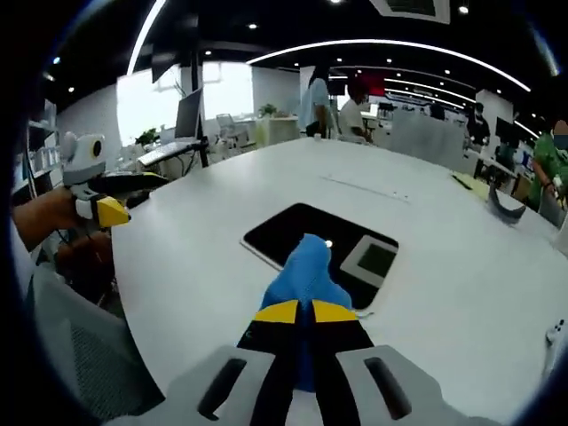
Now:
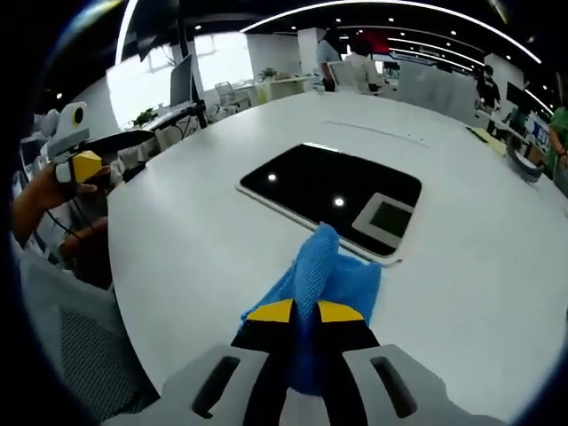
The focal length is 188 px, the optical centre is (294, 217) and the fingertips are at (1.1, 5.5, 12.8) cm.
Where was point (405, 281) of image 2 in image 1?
[382, 327]
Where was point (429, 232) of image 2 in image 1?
[402, 285]
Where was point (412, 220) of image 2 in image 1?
[389, 274]
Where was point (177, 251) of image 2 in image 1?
[187, 294]
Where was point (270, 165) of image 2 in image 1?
[271, 222]
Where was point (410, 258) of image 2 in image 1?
[386, 308]
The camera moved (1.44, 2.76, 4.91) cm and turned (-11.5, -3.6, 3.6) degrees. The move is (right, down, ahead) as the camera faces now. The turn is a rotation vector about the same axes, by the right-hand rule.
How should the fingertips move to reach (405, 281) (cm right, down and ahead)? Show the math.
In image 1: (382, 327)
Lens distortion: too large to triangulate
Depth: about 13.7 cm
Right of the camera: about 9.7 cm
Down from the camera: about 5.6 cm
From the fingertips = (right, down, depth) - fingertips = (9.7, 5.6, 13.7) - (1.1, 5.5, 12.8) = (8.6, 0.1, 0.9) cm
If I closed now, would that point be between the fingertips? no
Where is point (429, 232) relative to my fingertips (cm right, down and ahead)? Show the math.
In image 1: (402, 285)
Lens distortion: too large to triangulate
Depth: about 16.9 cm
Right of the camera: about 14.9 cm
Down from the camera: about 1.7 cm
From the fingertips = (right, down, depth) - fingertips = (14.9, 1.7, 16.9) - (1.1, 5.5, 12.8) = (13.8, -3.8, 4.1) cm
If I closed now, would that point be between the fingertips? no
